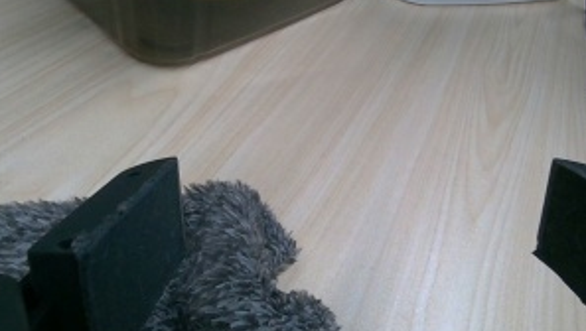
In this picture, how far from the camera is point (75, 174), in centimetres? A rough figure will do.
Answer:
19 centimeters
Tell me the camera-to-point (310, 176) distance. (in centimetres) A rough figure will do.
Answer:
21 centimeters
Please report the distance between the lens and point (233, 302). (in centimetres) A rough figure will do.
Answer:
12 centimeters
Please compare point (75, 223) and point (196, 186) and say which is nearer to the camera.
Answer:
point (75, 223)
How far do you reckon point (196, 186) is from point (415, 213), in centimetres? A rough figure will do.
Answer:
11 centimeters
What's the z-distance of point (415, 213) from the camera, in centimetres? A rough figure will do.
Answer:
21 centimeters
